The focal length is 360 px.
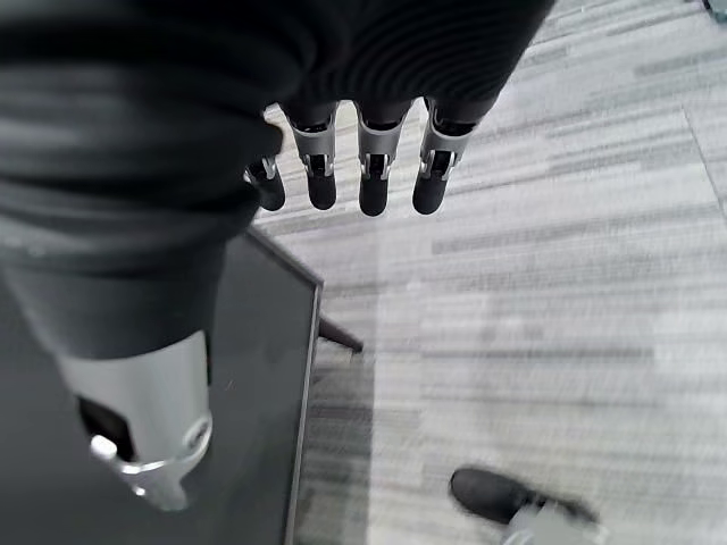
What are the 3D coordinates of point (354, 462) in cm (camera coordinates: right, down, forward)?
(1.6, 29.7, 61.2)

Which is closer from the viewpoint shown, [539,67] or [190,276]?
[190,276]

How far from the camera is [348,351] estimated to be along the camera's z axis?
27.15 inches

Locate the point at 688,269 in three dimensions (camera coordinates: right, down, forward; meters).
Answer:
(0.489, -0.028, 0.508)

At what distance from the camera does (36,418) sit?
7.32 inches

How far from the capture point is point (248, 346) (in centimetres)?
34.2

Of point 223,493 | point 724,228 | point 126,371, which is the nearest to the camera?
point 126,371

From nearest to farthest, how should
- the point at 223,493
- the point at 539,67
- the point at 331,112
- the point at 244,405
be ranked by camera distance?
the point at 331,112
the point at 223,493
the point at 244,405
the point at 539,67

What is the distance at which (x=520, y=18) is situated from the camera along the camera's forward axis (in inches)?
2.61

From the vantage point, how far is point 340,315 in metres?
0.728

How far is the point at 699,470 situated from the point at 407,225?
1.838 feet

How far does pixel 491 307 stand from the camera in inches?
23.80

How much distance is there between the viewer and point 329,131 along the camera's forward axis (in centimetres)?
14.1

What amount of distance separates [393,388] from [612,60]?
735 millimetres

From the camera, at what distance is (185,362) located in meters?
0.072

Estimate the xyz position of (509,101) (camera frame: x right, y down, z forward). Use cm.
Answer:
(33.4, -38.3, 73.4)

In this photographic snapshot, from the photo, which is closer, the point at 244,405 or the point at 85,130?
the point at 85,130

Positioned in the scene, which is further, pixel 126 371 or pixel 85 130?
pixel 126 371

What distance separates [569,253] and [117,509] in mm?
649

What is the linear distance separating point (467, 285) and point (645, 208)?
11.39 inches

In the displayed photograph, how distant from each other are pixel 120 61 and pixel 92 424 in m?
0.064

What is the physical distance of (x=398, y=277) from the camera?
70.2 centimetres

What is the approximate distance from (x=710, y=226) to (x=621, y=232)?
10.8 cm
